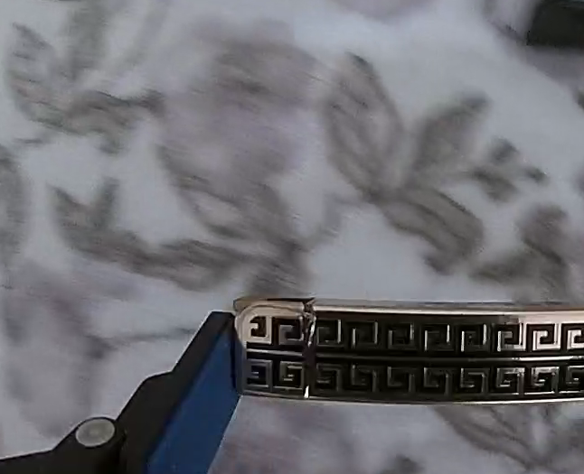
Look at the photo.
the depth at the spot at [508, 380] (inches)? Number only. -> 4.3
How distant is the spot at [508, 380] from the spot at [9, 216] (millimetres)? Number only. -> 194
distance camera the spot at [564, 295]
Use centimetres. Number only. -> 16.5
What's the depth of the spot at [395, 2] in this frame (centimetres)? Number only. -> 19.5
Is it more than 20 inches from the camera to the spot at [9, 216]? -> No
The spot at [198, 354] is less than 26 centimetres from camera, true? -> Yes
